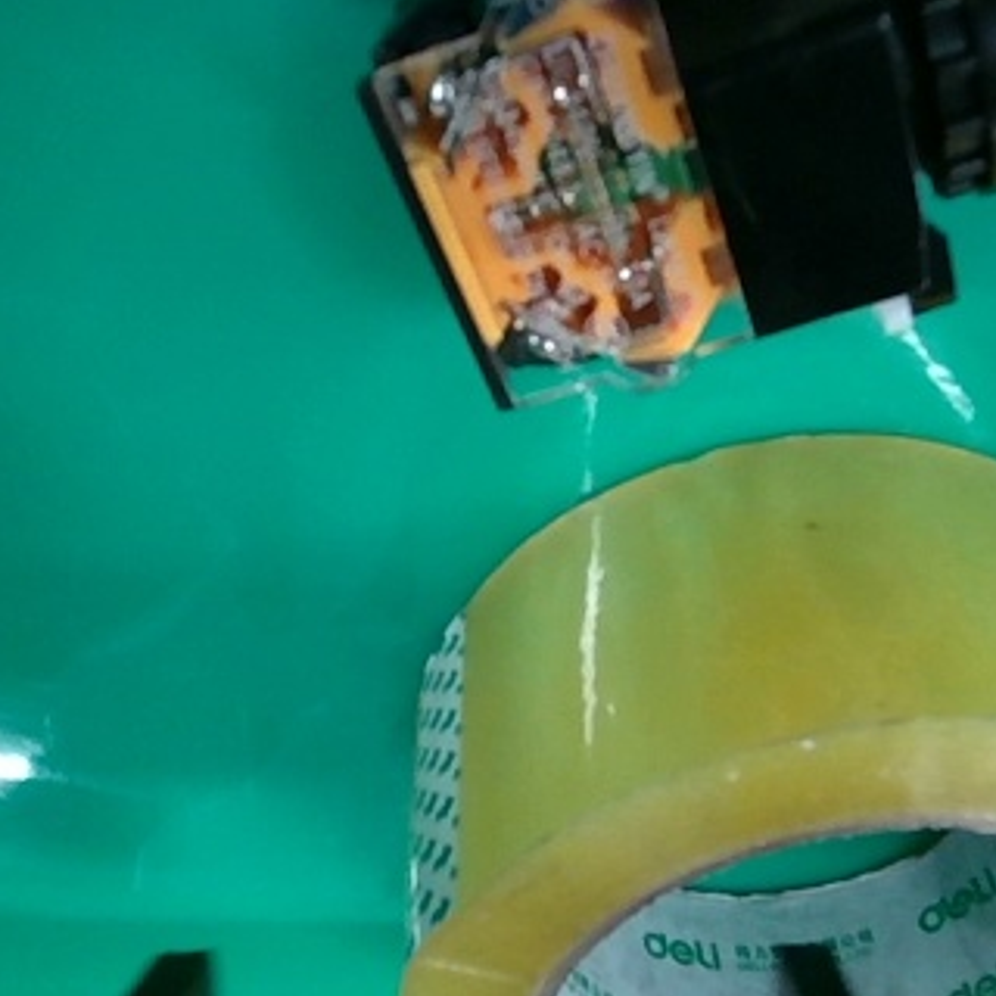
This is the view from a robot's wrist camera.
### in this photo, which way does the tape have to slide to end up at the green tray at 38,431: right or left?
left

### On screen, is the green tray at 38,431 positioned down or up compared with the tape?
up

